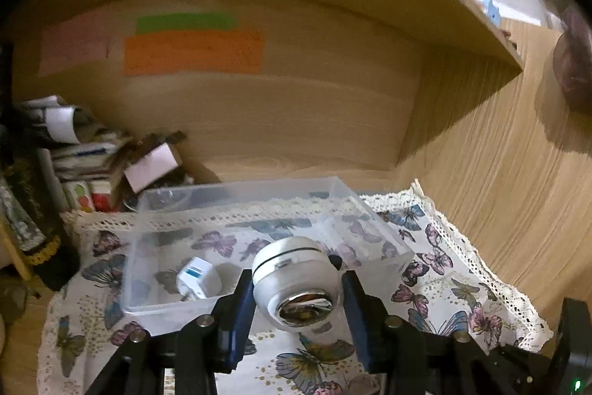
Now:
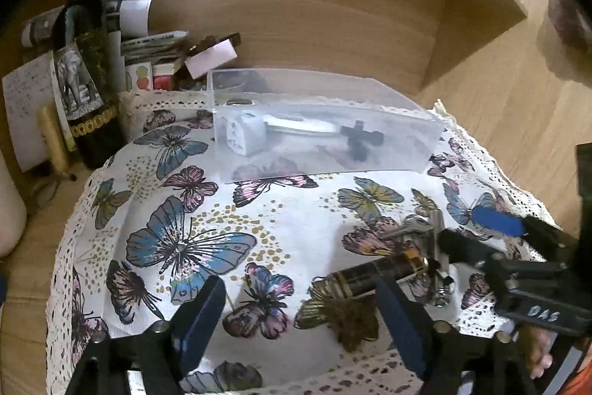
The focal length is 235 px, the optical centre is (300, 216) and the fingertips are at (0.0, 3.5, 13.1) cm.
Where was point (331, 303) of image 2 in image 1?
out of view
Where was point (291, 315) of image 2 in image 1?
out of view
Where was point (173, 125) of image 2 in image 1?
[117, 254]
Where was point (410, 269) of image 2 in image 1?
out of view
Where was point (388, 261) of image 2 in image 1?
out of view
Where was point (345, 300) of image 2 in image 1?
out of view
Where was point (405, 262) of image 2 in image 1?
out of view
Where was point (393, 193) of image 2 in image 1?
[342, 345]
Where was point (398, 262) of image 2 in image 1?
out of view
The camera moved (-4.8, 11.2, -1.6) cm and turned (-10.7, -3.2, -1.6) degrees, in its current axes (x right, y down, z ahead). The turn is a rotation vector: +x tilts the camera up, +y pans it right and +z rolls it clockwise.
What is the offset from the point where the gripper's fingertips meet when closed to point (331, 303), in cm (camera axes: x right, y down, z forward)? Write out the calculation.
Match in image 1: out of view, so can't triangulate
Depth ≈ 14.3 cm
Right of the camera ≈ 2.0 cm
Down from the camera ≈ 5.6 cm
Offset = (right, down, depth) - fingertips = (2.0, 5.6, 14.3) - (0.0, 3.5, 13.1) = (2.0, 2.1, 1.2) cm
Between the fingers? no
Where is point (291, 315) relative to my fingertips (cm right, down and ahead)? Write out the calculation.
Match in image 1: out of view, so can't triangulate
Depth ≈ 13.4 cm
Right of the camera ≈ -0.5 cm
Down from the camera ≈ 6.0 cm
Offset = (right, down, depth) - fingertips = (-0.5, 6.0, 13.4) - (0.0, 3.5, 13.1) = (-0.5, 2.5, 0.3) cm
Between the fingers? no
